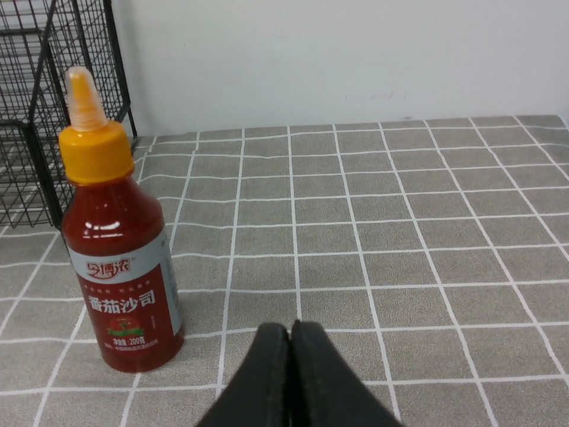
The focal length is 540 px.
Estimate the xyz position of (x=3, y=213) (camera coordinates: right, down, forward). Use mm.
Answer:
(-247, 0, 470)

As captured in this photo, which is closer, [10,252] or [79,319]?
[79,319]

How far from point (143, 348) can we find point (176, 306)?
31mm

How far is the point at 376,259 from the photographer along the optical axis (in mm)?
407

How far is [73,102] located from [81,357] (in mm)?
165

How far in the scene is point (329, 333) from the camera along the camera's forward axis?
0.345 m

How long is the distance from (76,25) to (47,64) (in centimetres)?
8.3

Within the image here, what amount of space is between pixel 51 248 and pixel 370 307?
253 millimetres

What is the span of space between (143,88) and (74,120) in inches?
12.94

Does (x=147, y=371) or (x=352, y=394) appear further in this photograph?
(x=147, y=371)

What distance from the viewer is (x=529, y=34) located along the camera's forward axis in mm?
548

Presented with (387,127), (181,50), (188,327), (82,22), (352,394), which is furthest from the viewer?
(387,127)

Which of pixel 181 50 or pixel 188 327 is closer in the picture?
pixel 188 327

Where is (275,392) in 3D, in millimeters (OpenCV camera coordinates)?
(-1, 28, 85)

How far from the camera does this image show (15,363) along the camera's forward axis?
328 millimetres

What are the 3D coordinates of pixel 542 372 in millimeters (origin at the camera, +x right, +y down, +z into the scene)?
(150, 93, 316)

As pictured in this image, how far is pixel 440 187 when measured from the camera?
48.7cm

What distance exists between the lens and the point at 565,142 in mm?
548

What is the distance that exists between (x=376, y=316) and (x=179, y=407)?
0.139 metres

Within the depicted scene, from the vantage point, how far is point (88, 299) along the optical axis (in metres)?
0.296

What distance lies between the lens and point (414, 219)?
0.449 meters

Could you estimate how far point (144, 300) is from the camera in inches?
11.66

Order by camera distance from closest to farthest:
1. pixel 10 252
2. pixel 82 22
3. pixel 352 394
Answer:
pixel 352 394 → pixel 10 252 → pixel 82 22
